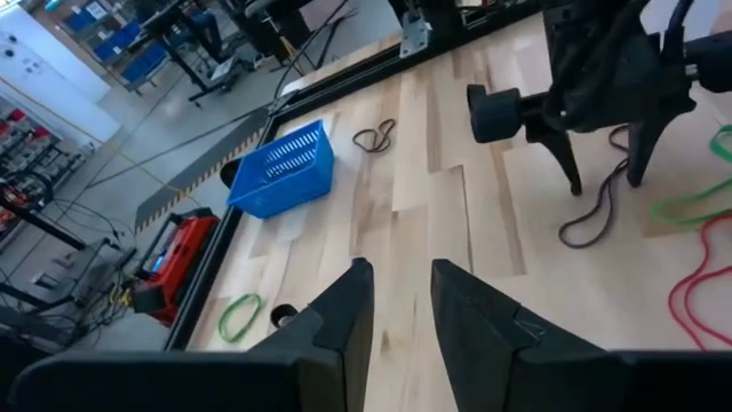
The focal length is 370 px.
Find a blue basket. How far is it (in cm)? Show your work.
Location: (301, 152)
Edges: (229, 195), (332, 153)
Apparent size = √((332 − 229)² + (195 − 153)²) = 111 px
Physical size ≈ 16.0 cm
Depth = focal length × physical size ÷ apparent size = 370 × 16.0 ÷ 111 = 53.3 cm
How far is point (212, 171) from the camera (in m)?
3.00
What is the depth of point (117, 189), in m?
3.89
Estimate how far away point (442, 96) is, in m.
0.53
